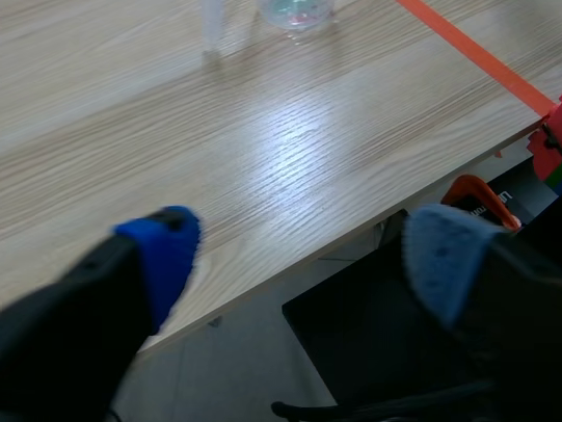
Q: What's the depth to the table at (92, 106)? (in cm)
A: I'd estimate 34.0 cm.
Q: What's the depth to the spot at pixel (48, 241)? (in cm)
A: I'd estimate 28.0 cm.
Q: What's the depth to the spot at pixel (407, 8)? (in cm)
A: I'd estimate 39.0 cm.
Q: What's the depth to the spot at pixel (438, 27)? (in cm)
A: I'd estimate 37.5 cm.
